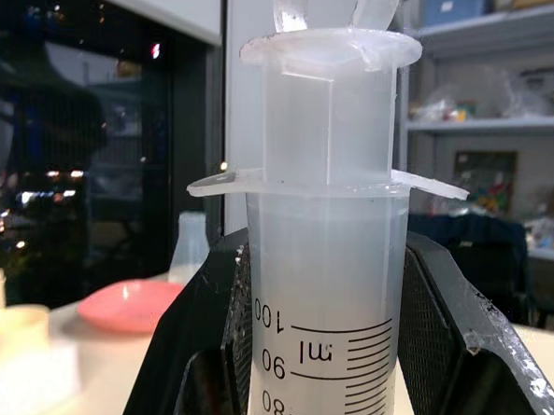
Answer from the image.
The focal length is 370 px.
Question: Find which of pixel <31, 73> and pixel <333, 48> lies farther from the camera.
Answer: Pixel <31, 73>.

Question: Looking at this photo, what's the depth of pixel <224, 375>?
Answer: 6.1 cm.

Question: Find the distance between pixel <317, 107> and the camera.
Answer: 7.1 cm.

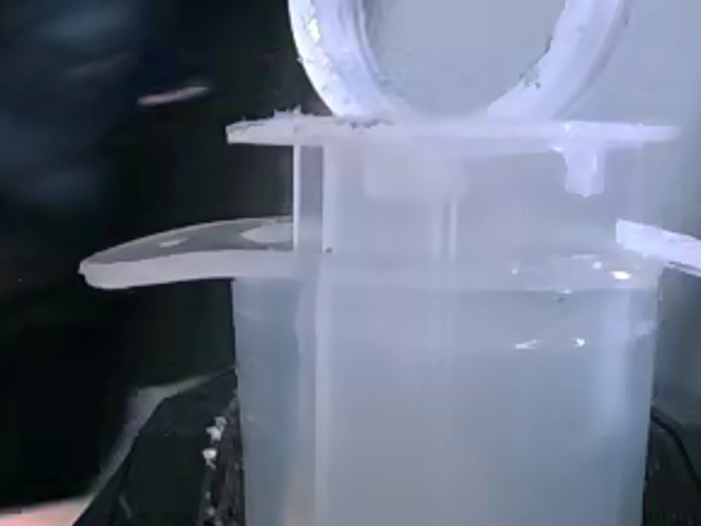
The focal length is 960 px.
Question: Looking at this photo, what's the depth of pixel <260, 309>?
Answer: 8.0 cm.

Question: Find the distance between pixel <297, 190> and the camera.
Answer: 8.0 cm.

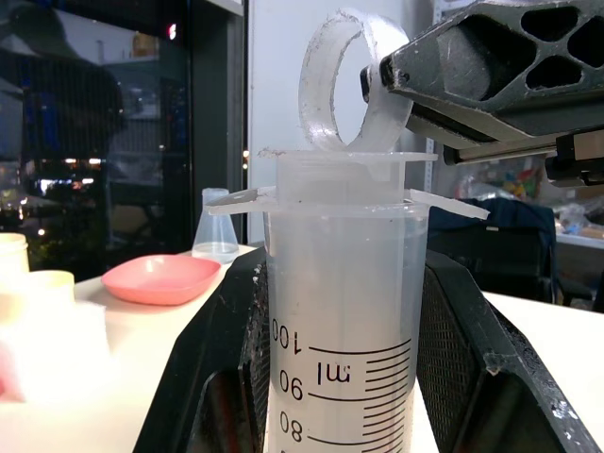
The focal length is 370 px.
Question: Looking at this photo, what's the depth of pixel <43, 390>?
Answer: 33.7 cm.

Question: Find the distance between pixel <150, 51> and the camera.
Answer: 96.9 cm.

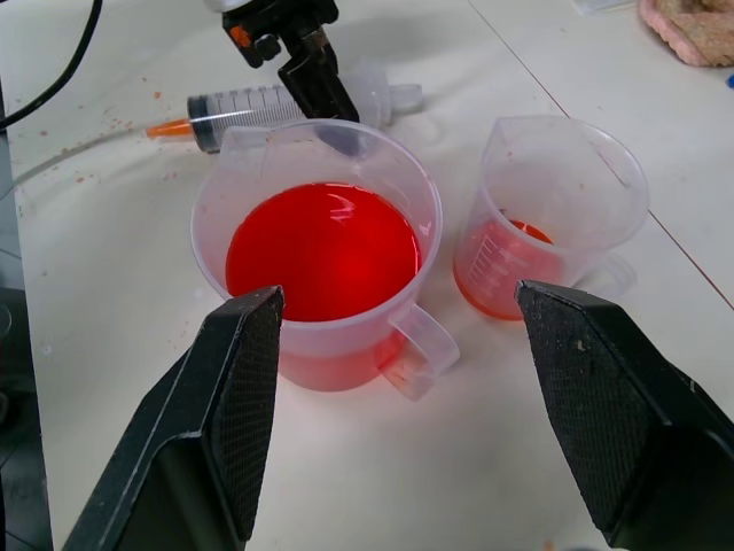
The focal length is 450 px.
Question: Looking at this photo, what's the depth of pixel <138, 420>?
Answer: 6.0 cm.

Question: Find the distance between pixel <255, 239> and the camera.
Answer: 19.5 cm.

